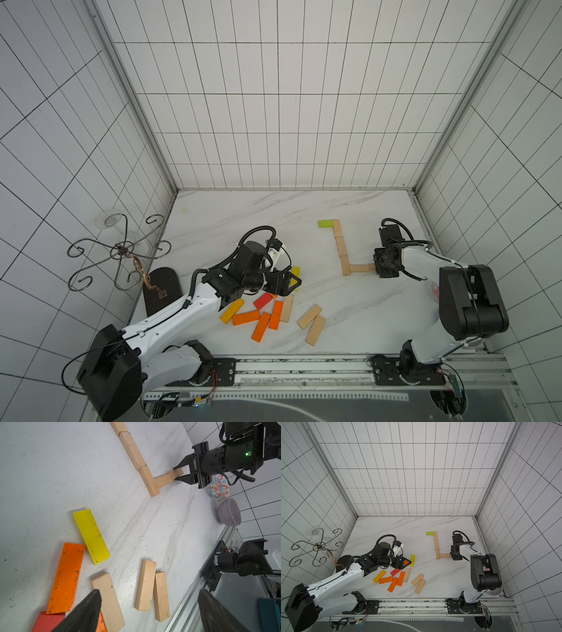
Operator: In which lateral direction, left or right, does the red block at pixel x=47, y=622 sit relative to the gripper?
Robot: left
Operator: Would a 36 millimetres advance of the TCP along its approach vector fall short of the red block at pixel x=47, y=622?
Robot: no
